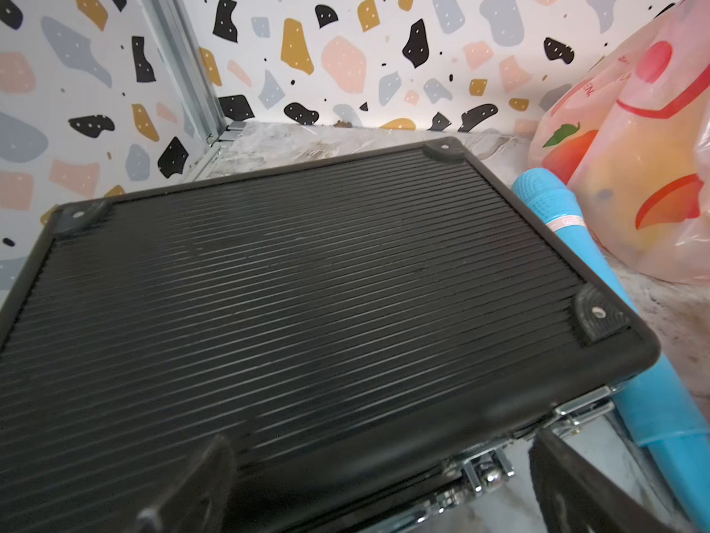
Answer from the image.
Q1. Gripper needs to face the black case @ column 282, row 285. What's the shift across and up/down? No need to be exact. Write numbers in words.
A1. Left: five centimetres and up: one centimetre.

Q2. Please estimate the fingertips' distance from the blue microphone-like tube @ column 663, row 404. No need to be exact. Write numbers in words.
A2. Fifteen centimetres.

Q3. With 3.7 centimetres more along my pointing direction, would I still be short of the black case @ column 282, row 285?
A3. Yes.

